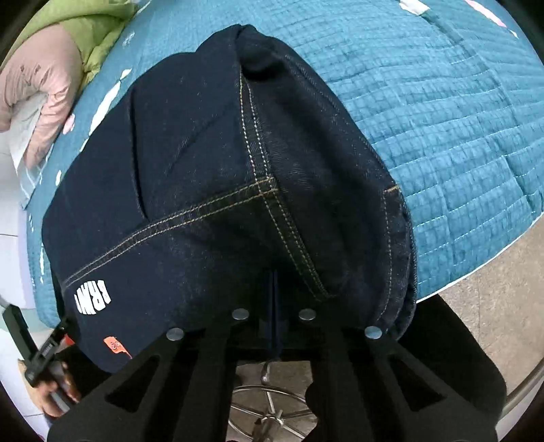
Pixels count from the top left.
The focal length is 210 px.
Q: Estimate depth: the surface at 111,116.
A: 0.145 m
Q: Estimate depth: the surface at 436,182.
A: 0.093 m
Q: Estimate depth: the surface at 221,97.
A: 0.116 m
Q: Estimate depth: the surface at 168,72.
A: 0.125 m
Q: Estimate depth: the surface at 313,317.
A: 0.074 m
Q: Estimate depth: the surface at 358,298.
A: 0.098 m
